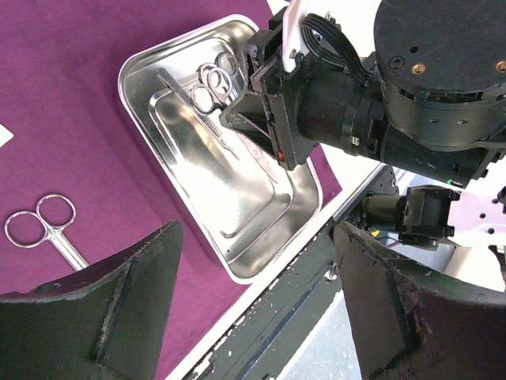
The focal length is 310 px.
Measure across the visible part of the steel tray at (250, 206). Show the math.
Physical size ≈ 24.1 cm
Opposite edges: (178, 37), (270, 261)
Size in pixels = √((270 - 178)² + (261 - 37)²) = 242 px
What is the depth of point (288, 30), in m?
0.167
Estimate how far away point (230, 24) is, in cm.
29.3
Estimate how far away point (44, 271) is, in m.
0.245
